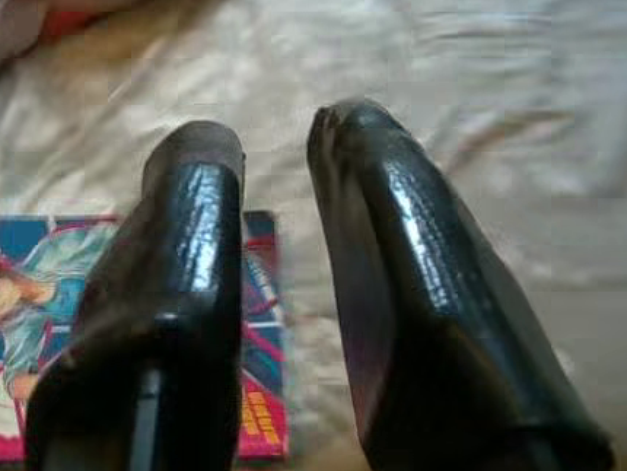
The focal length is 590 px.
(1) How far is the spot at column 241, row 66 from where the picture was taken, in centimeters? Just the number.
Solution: 48.6
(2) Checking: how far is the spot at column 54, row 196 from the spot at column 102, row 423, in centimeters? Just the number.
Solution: 35.4
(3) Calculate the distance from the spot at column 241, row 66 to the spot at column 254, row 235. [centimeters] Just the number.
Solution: 19.1
